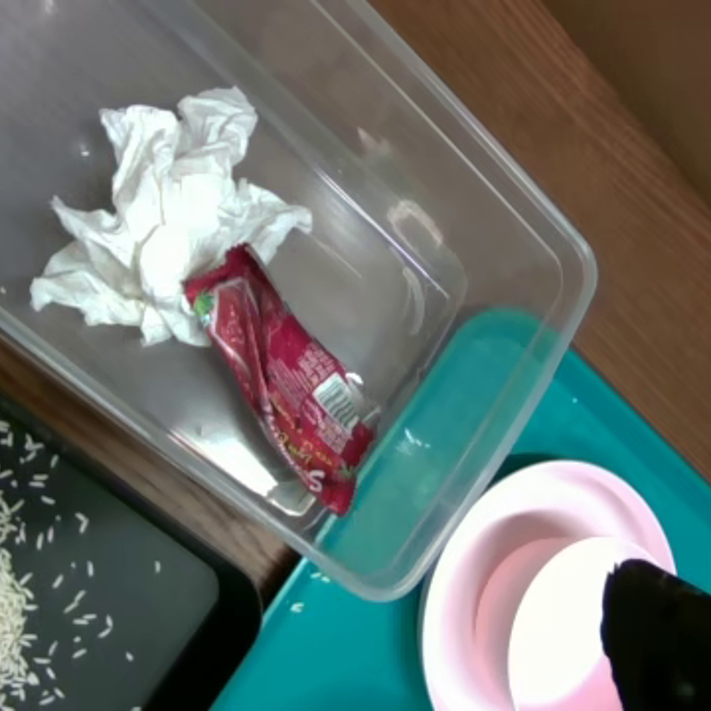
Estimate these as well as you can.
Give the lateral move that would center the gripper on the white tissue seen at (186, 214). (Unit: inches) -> left 1.9
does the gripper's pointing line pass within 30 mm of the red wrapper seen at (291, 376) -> nope
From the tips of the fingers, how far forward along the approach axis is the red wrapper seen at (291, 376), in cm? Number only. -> 20.4
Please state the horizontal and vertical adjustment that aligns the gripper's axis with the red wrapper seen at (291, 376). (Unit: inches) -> left 0.2 / down 2.8
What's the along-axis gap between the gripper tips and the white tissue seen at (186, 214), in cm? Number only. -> 20.4
